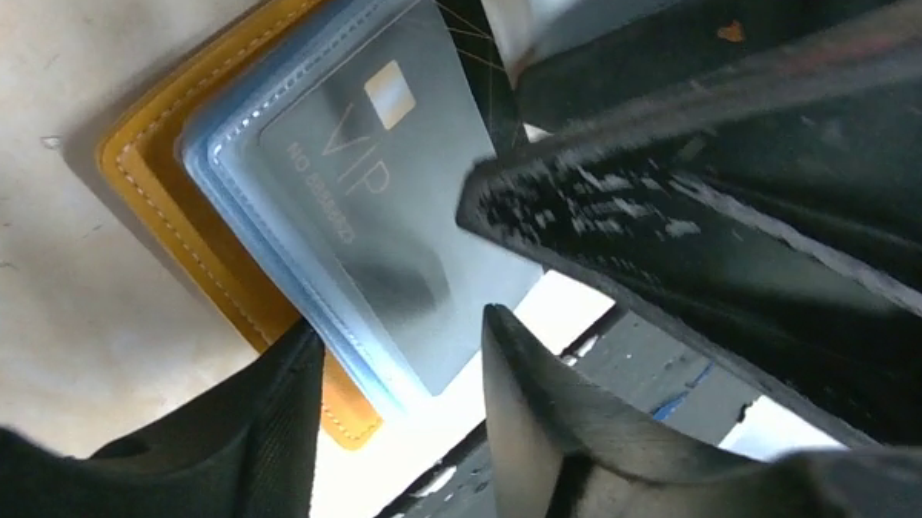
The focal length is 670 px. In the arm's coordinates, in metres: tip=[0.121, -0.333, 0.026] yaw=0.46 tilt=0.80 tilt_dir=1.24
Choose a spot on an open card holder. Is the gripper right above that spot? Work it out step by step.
Open card holder: at (159, 182)
Spot straight below the gripper: (403, 319)
Error right in the image ≈ -0.048 m
Error up in the image ≈ 0.037 m
Image right, in the arm's axes = (cos(yaw), sin(yaw)) = (cos(0.46), sin(0.46)) = (0.896, 0.444)
Image up, in the arm's axes = (-sin(yaw), cos(yaw)) = (-0.444, 0.896)
Move = error right × image right + error up × image up = -0.048 × (0.896, 0.444) + 0.037 × (-0.444, 0.896) = (-0.059, 0.012) m
Target = tip + move = (0.121, -0.333) + (-0.059, 0.012) = (0.062, -0.321) m
Length of the move = √((-0.059)² + 0.012²) = 0.060 m
Lined up (within 0.02 m)? 0.060 ≥ 0.02, so no
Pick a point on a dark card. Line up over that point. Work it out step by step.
Dark card: at (389, 206)
Spot straight below the gripper: (403, 319)
Error right in the image ≈ -0.004 m
Error up in the image ≈ 0.028 m
Image right, in the arm's axes = (cos(yaw), sin(yaw)) = (cos(0.46), sin(0.46)) = (0.896, 0.444)
Image up, in the arm's axes = (-sin(yaw), cos(yaw)) = (-0.444, 0.896)
Move = error right × image right + error up × image up = -0.004 × (0.896, 0.444) + 0.028 × (-0.444, 0.896) = (-0.016, 0.023) m
Target = tip + move = (0.121, -0.333) + (-0.016, 0.023) = (0.105, -0.310) m
Length of the move = √((-0.016)² + 0.023²) = 0.028 m
Already lined up (within 0.02 m)? 0.028 ≥ 0.02, so no
